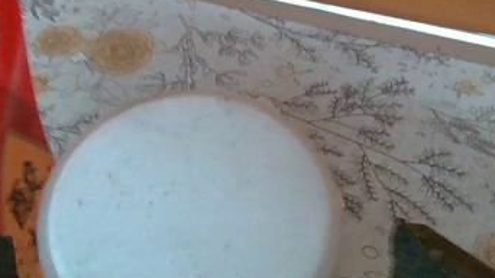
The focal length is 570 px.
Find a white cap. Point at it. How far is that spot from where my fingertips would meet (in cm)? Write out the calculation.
Where the fingertips would meet: pixel (203, 256), depth ≈ 9.6 cm
White cap: pixel (191, 215), depth ≈ 6.9 cm
Ahead = object depth − fingertip depth = 6.9 − 9.6 = -2.7 cm
Right of the fingertips ≈ -0.2 cm
Down from the fingertips ≈ -1.4 cm
Distance = √(ahead² + right² + down²) = √((-2.7)² + (-0.2)² + (-1.4)²) = 3.0 cm
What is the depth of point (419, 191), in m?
0.255
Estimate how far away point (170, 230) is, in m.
0.068
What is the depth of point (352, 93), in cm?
30.0
